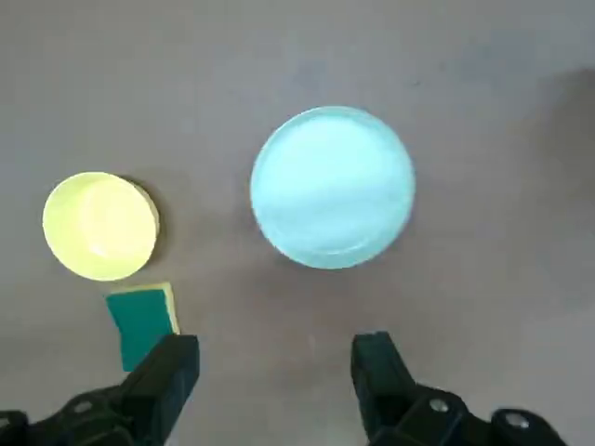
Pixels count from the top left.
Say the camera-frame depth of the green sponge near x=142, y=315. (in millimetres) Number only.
442
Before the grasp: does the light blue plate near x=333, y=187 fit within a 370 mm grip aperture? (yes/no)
Yes.
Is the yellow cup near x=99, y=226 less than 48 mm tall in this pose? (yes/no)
Yes.
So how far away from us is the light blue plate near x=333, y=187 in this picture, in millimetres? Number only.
423
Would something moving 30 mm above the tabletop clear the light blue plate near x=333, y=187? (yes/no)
Yes.
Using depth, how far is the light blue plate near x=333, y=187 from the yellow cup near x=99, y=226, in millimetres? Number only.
277
